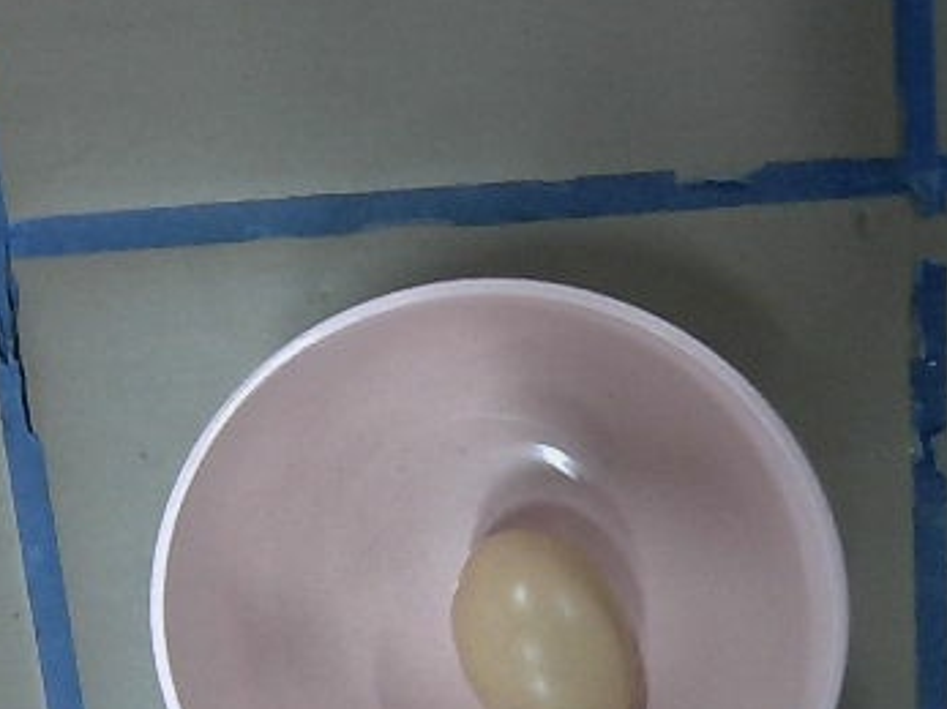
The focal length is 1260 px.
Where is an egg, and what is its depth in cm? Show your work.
Position in the image: (538, 625)
Edges: (467, 679), (619, 604)
Span in the image = √((619 - 467)² + (679 - 604)²) = 169 px
Real span ≈ 4.2 cm
Depth = focal length · real span / span in the image = 1260 · 4.2 / 169 = 31.3 cm
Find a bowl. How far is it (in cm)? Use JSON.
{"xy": [448, 413], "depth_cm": 32.2}
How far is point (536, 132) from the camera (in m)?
0.315
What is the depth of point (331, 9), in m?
0.308
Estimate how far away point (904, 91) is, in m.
0.312
